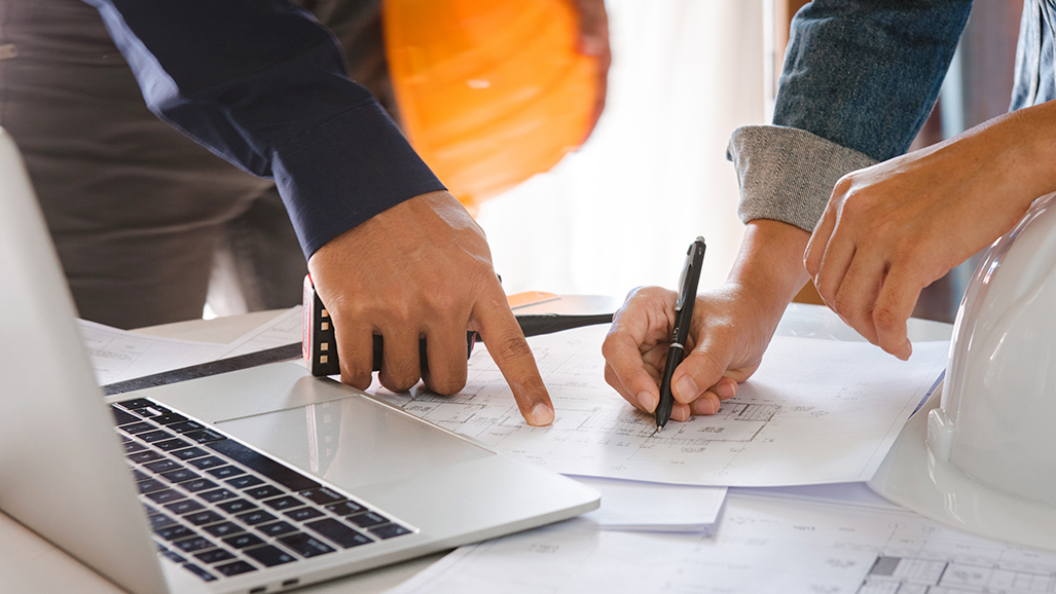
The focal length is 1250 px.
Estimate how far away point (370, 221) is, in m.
0.92
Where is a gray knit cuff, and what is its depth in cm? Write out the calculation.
Pixel: (788, 174)
Edges: (737, 172), (872, 164)
Size in pixels = sqrt((872 - 737)**2 + (172 - 164)**2) = 135 px
Real size ~ 11.0 cm
Depth = focal length * real size / size in pixels = 1250 * 11.0 / 135 = 101.9 cm
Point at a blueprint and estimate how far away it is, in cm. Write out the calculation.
Pixel: (726, 446)
Edges: (380, 397), (923, 397)
Size in pixels = 923 - 380 = 543 px
Real size ~ 35.7 cm
Depth = focal length * real size / size in pixels = 1250 * 35.7 / 543 = 82.2 cm
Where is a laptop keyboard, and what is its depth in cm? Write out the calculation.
Pixel: (234, 497)
Edges: (125, 453), (411, 532)
Size in pixels = sqrt((411 - 125)**2 + (532 - 453)**2) = 297 px
Real size ~ 15.7 cm
Depth = focal length * real size / size in pixels = 1250 * 15.7 / 297 = 66.1 cm
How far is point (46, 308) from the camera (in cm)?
54.9
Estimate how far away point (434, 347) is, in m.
0.88
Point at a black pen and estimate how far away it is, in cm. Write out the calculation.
Pixel: (681, 328)
Edges: (658, 429), (700, 236)
Size in pixels = sqrt((700 - 658)**2 + (429 - 236)**2) = 198 px
Real size ~ 13.8 cm
Depth = focal length * real size / size in pixels = 1250 * 13.8 / 198 = 87.1 cm
